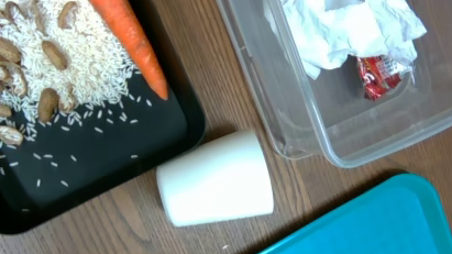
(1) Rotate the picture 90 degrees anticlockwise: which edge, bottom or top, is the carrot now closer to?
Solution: bottom
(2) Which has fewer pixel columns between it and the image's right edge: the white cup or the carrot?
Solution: the white cup
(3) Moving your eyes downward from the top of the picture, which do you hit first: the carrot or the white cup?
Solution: the carrot
